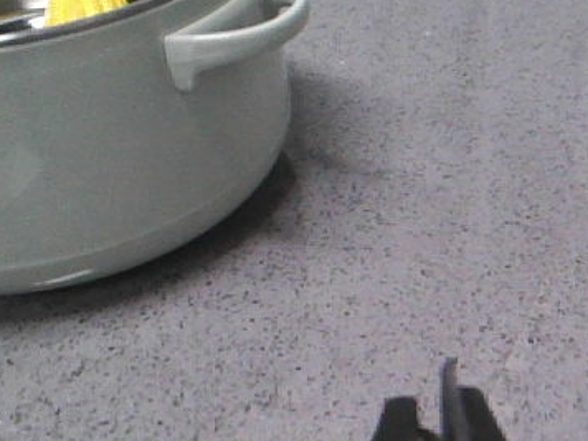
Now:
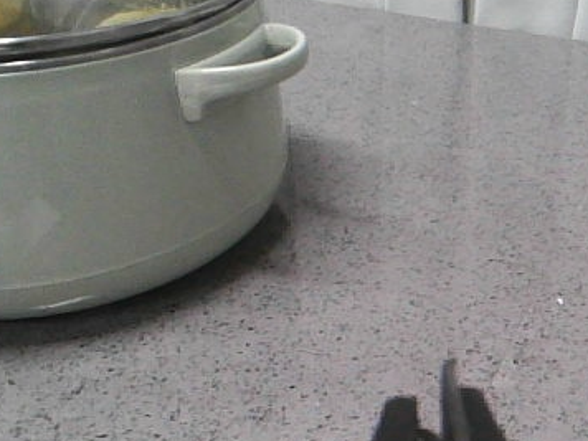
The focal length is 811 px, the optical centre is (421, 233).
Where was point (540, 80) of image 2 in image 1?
[563, 4]
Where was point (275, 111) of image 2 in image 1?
[275, 69]
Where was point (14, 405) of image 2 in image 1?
[13, 388]
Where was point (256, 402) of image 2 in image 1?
[262, 385]
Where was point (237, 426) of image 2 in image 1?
[241, 413]
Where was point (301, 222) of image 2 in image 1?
[307, 177]
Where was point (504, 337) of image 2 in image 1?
[518, 313]
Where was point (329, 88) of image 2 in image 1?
[337, 16]
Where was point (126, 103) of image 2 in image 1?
[112, 74]
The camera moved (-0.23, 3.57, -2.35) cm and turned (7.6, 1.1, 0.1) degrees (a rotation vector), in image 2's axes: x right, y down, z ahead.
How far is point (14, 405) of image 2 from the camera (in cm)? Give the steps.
In image 1: (13, 388)
Lens distortion: small
Corrected for the turn = (13, 388) rotated by (-7.6, -1.1, -0.1) degrees = (-21, 506)
Shift in y = 506 - 405 = 101 px
Pixels from centre = 506 - 233 = 273 px
Depth = (focal length × move down - pixels from centre × move ahead) / shift = (811 × 3.57 - 273 × (-2.35)) / 101 = (2895.27 - (-641.55)) / 101 = 3536.82 / 101 = 35.0 cm
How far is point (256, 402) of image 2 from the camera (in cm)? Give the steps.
In image 1: (262, 385)
Lens distortion: small
Corrected for the turn = (262, 385) rotated by (-7.6, -1.1, -0.1) degrees = (240, 501)
Shift in y = 501 - 402 = 99 px
Pixels from centre = 501 - 233 = 268 px
Depth = (focal length × move down - pixels from centre × move ahead) / shift = (811 × 3.57 - 268 × (-2.35)) / 99 = (2895.27 - (-629.8)) / 99 = 3525.07 / 99 = 35.6 cm
